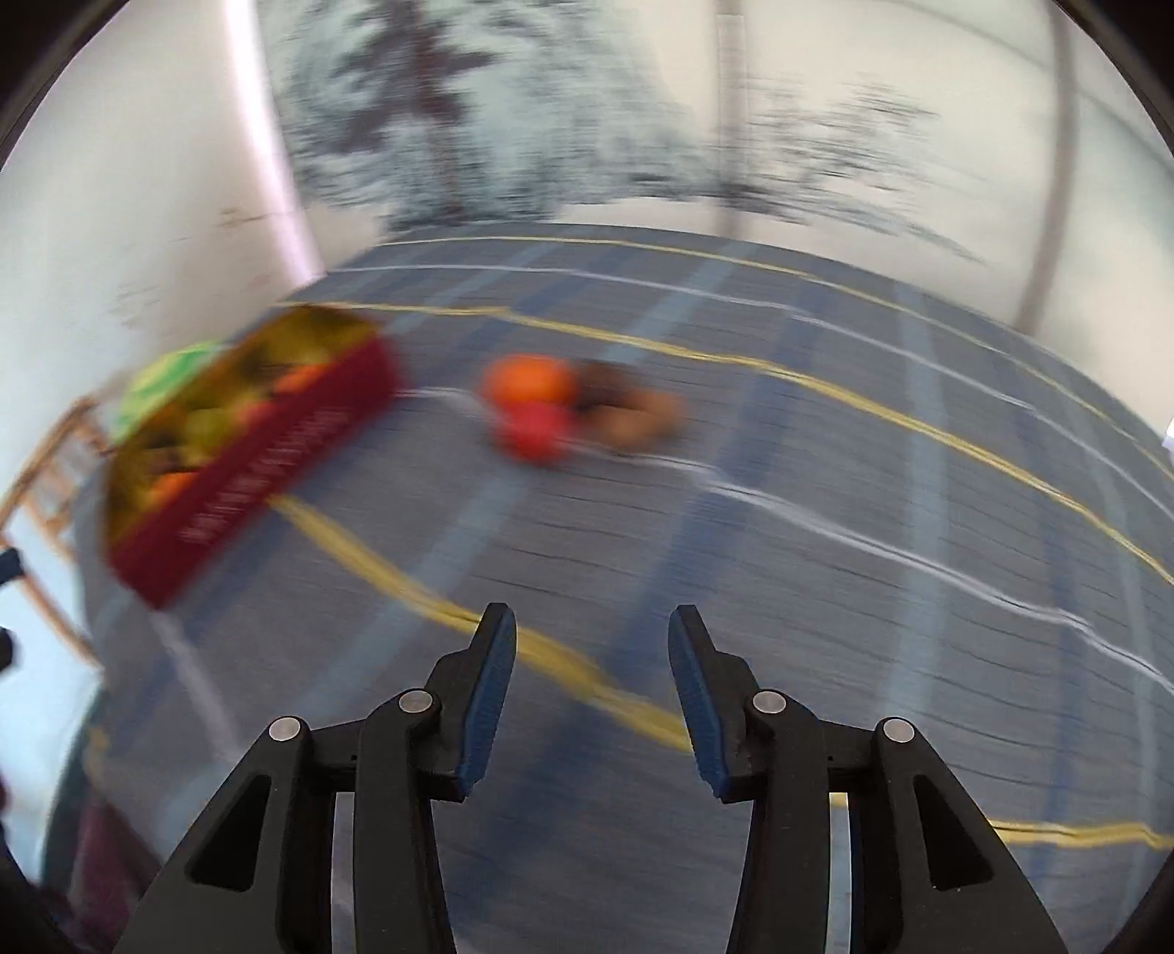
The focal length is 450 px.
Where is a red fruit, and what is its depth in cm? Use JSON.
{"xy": [536, 432], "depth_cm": 20.7}
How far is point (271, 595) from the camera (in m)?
0.177
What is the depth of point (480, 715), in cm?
7.7
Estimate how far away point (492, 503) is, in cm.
20.8
